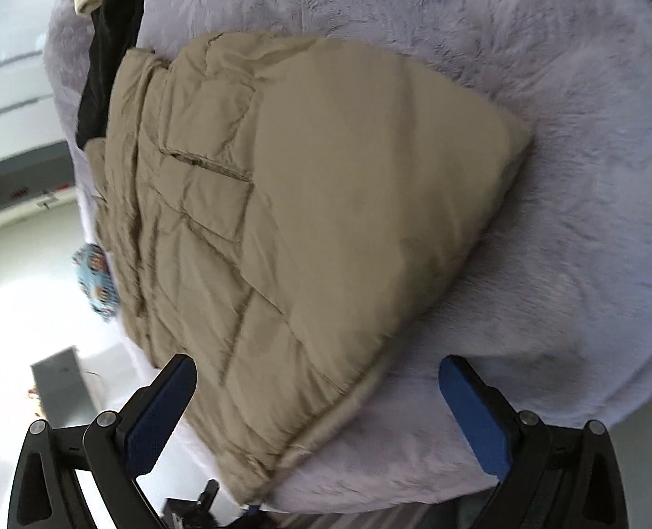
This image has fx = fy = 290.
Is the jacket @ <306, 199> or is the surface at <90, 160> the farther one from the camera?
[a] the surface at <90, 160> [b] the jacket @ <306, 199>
a
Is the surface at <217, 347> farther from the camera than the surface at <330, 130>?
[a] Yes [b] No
a
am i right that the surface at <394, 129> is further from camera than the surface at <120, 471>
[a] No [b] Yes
b
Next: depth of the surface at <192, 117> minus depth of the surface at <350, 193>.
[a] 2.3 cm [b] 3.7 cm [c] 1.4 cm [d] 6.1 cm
d
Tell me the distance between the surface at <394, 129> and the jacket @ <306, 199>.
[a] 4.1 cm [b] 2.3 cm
a
